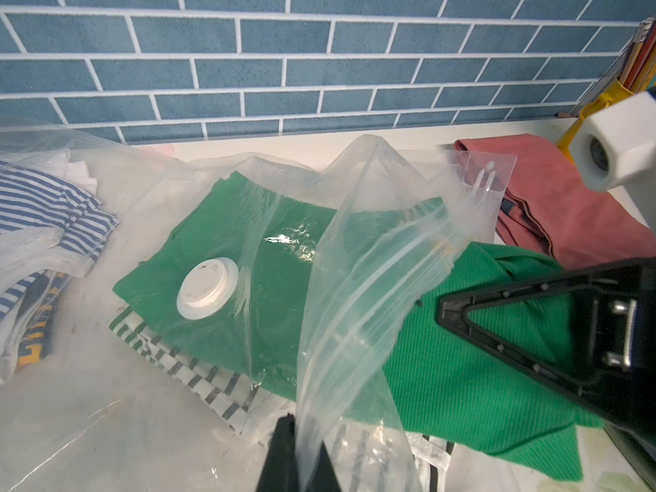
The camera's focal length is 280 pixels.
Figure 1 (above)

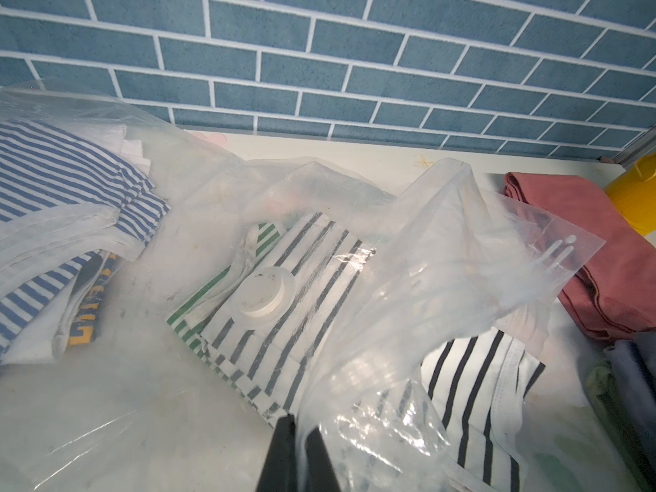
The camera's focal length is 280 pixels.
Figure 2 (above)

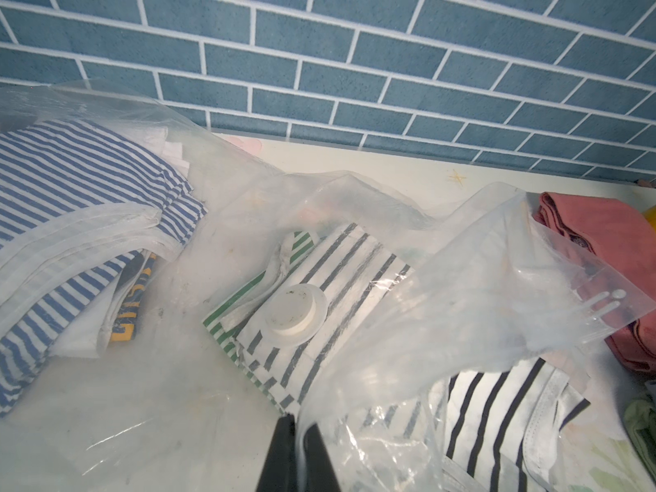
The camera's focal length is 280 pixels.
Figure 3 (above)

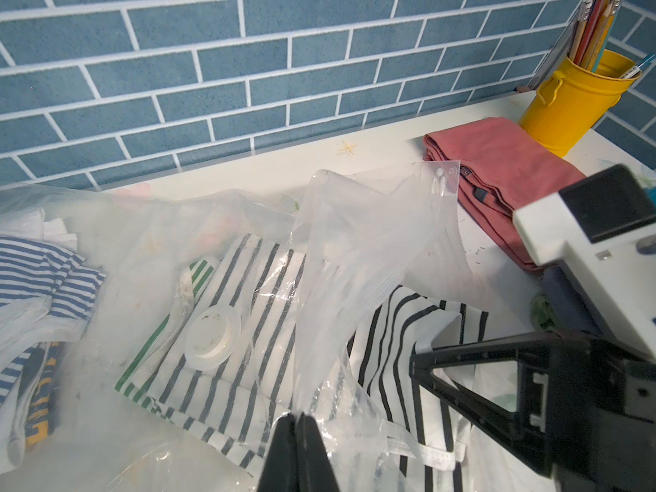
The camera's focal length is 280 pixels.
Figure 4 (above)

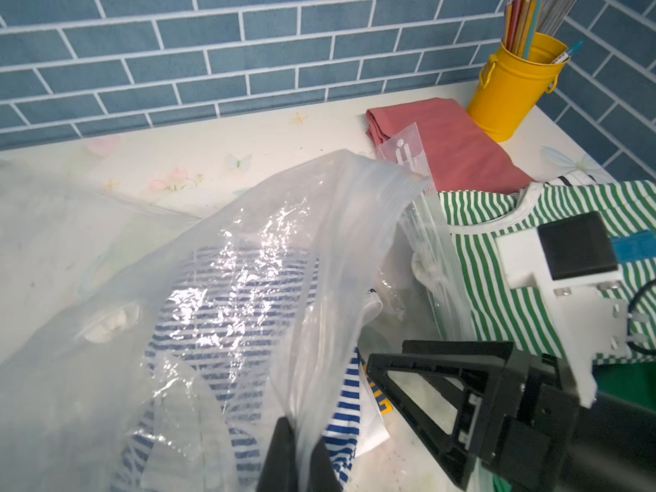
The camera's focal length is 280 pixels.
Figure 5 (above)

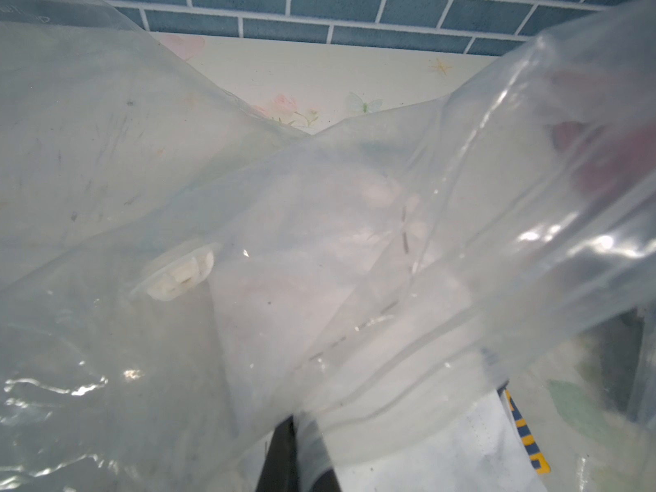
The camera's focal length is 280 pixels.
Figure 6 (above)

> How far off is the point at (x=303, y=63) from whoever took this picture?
Approx. 34.3 cm.
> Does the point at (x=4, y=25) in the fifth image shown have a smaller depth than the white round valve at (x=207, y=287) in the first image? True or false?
False.
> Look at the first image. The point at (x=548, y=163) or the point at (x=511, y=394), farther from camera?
The point at (x=548, y=163).
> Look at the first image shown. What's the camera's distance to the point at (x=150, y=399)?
Approx. 20.9 cm.
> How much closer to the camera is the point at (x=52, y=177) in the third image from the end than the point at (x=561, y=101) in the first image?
28.1 cm.
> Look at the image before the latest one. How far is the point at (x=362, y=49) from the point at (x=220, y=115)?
Approx. 28.5 cm.
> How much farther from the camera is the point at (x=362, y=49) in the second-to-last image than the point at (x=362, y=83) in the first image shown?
7.4 cm.
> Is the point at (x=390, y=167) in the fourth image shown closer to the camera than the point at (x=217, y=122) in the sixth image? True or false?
False.
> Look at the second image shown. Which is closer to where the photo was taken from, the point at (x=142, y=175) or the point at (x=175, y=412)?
The point at (x=175, y=412).
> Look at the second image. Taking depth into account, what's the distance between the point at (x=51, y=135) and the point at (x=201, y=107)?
Approx. 17.8 cm.
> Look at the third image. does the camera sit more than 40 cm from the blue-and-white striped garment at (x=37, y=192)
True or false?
False.
